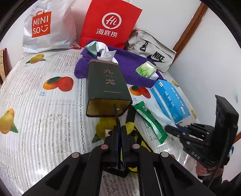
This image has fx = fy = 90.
**Question:** Give the depth of the dark green box located at (107, 87) relative to the camera.
**Answer:** 15.6cm

**Question:** Which one is farther, camera-wise: the yellow pouch located at (130, 125) or the green packet located at (149, 120)?
**Answer:** the green packet

**Question:** Which of these is closer to the viewer: point (155, 34) or point (81, 102)?
**Answer:** point (81, 102)

